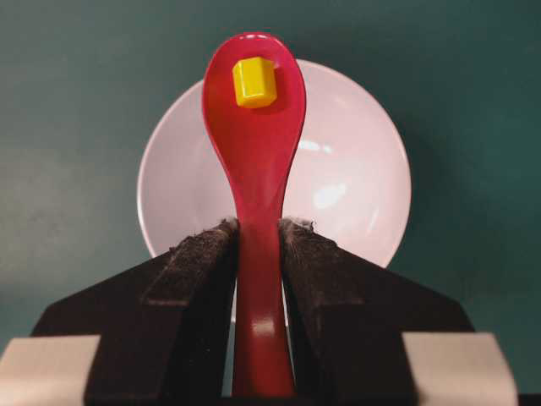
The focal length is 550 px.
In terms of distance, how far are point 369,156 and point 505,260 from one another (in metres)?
0.11

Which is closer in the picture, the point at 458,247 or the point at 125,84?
the point at 458,247

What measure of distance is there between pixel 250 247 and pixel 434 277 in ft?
0.74

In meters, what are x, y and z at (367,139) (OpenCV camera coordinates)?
(0.061, -0.043, 0.334)

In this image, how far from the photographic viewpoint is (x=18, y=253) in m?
0.39

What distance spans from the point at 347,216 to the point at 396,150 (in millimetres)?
59

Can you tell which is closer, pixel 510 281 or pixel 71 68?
pixel 510 281

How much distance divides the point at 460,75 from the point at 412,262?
0.14 m

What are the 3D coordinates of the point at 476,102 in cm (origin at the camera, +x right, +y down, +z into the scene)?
(14.3, -7.4, 37.5)

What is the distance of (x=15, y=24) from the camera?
427 mm

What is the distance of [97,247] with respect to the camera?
386 millimetres

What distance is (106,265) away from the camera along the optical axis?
38.2 centimetres

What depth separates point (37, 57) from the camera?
0.42m

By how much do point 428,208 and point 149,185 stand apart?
0.596ft

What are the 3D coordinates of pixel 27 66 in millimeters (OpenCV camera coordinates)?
(-183, -110, 419)

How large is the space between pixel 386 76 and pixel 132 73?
0.608ft

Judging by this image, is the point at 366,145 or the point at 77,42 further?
the point at 77,42

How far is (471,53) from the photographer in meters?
0.38

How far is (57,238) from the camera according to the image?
390 millimetres

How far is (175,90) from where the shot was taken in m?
0.40

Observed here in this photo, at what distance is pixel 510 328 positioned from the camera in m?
0.34
